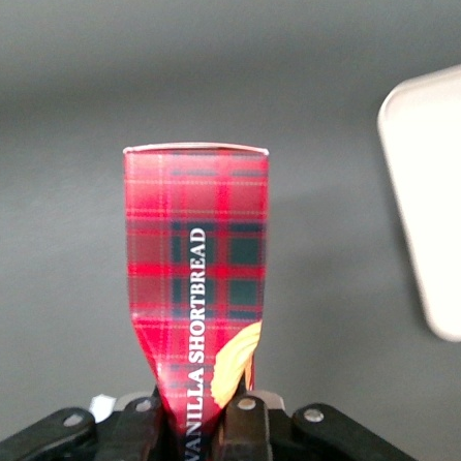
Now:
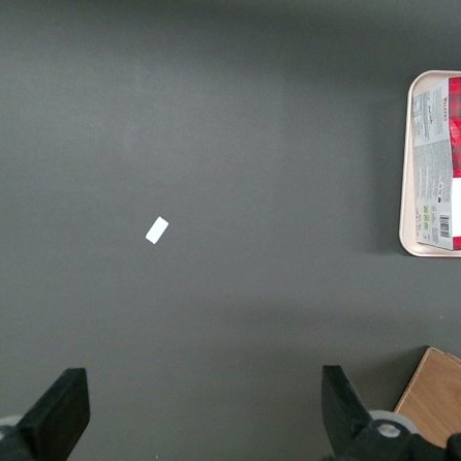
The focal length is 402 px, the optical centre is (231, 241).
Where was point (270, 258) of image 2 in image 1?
hidden
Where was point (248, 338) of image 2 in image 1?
out of view
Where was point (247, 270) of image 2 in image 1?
hidden
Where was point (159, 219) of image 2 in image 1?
[98, 398]
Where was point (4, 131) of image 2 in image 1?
out of view
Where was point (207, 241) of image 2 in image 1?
hidden
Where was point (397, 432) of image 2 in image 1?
on the gripper
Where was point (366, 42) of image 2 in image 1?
[300, 72]
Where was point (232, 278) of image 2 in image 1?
hidden
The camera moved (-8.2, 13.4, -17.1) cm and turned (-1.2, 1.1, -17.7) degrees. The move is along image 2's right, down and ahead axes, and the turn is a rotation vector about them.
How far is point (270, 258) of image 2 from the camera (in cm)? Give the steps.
Same point in image 1: hidden, so can't triangulate
Depth ≈ 59.3 cm
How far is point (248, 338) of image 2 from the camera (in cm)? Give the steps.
Same point in image 1: out of view, so can't triangulate
Depth ≈ 60.4 cm
